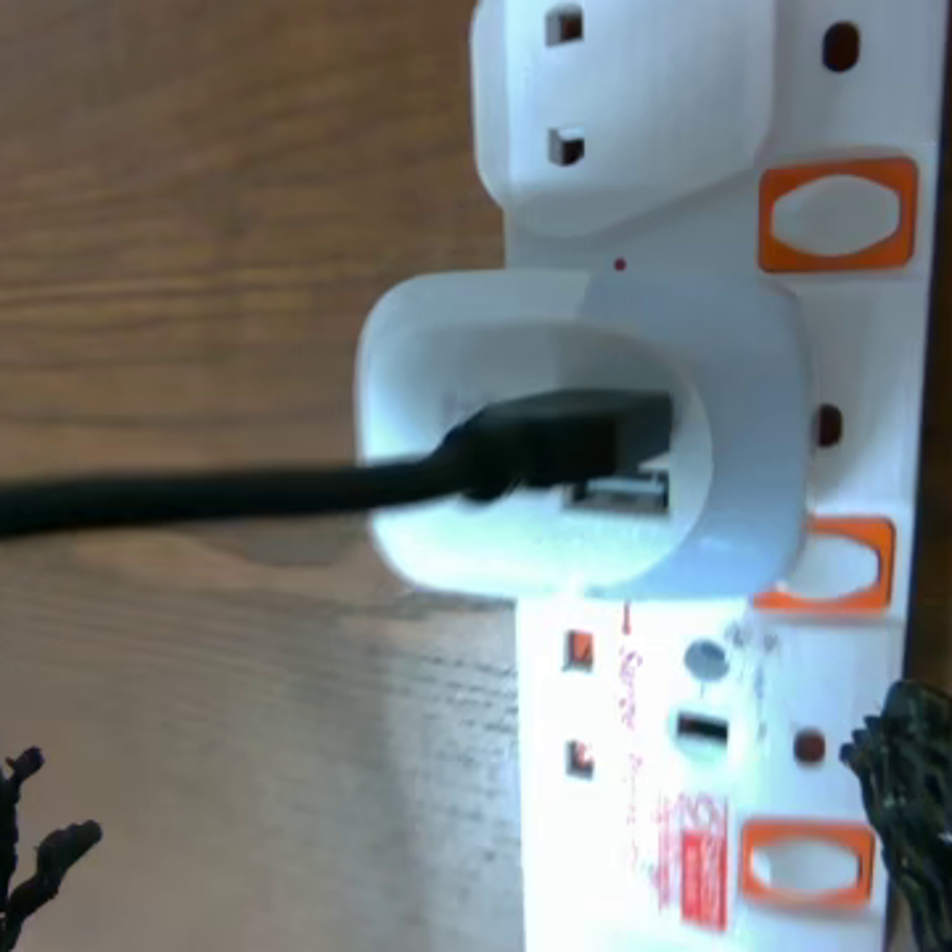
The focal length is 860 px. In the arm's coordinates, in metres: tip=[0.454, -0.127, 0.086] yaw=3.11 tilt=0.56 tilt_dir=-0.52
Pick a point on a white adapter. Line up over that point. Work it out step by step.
White adapter: pixel (683, 530)
Going straight down, the gripper lands at: (600, 604)
Error right in the picture ≈ 0.020 m
Error up in the picture ≈ 0.024 m
Picture right, in the arm's axes = (cos(yaw), sin(yaw)) = (cos(3.11), sin(3.11)) = (-1.000, 0.032)
Picture up, in the arm's axes = (-sin(yaw), cos(yaw)) = (-0.032, -1.000)
Move = error right × picture right + error up × picture up = 0.020 × (-1.000, 0.032) + 0.024 × (-0.032, -1.000) = (-0.021, -0.023) m
New position = tip + move = (0.454, -0.127) + (-0.021, -0.023) = (0.433, -0.150) m
Distance to move = √((-0.021)² + (-0.023)²) = 0.031 m
Lined up before moving (within 0.02 m)? 0.031 ≥ 0.02, so no
